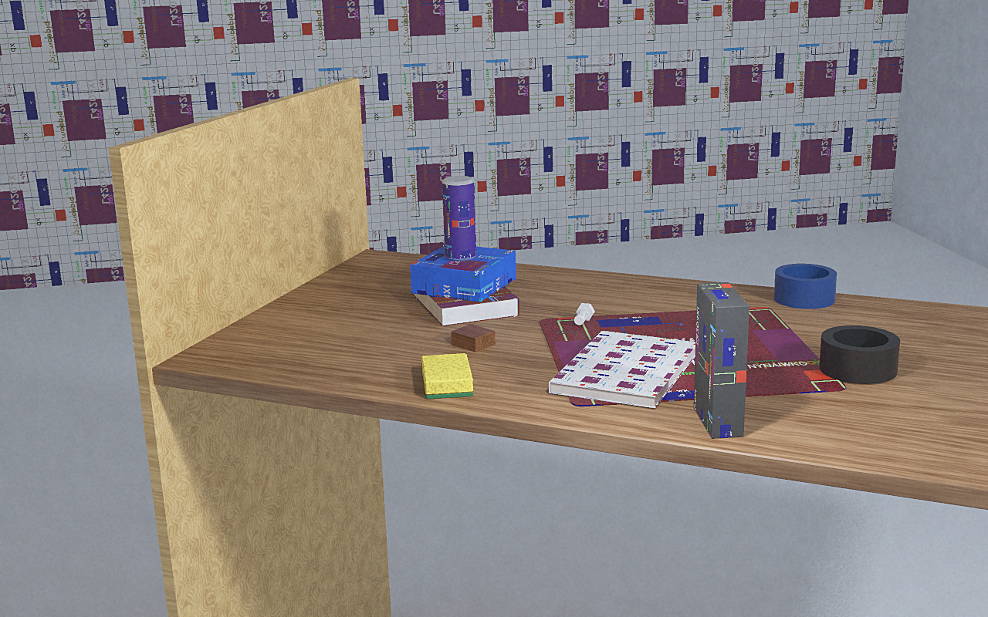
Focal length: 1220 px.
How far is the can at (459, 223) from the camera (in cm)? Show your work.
Actual size ~ 14.1 cm
Opposite edges: (458, 176), (460, 260)
Size in pixels = sqrt((460 - 458)**2 + (260 - 176)**2) = 84 px
Depth = focal length * actual size / size in pixels = 1220 * 14.1 / 84 = 204.8 cm
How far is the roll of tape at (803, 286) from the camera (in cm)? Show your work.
Actual size ~ 9.7 cm
Opposite edges: (774, 286), (835, 286)
Size in pixels = 835 - 774 = 61 px
Depth = focal length * actual size / size in pixels = 1220 * 9.7 / 61 = 194.0 cm
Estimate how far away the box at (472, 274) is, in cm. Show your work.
Actual size ~ 18.2 cm
Opposite edges: (410, 273), (515, 275)
Size in pixels = sqrt((515 - 410)**2 + (275 - 273)**2) = 105 px
Depth = focal length * actual size / size in pixels = 1220 * 18.2 / 105 = 211.5 cm
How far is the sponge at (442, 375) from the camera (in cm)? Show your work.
Actual size ~ 6.8 cm
Opposite edges: (422, 377), (471, 374)
Size in pixels = sqrt((471 - 422)**2 + (377 - 374)**2) = 49 px
Depth = focal length * actual size / size in pixels = 1220 * 6.8 / 49 = 169.3 cm
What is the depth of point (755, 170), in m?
5.533
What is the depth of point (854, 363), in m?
1.679
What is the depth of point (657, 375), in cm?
168.7
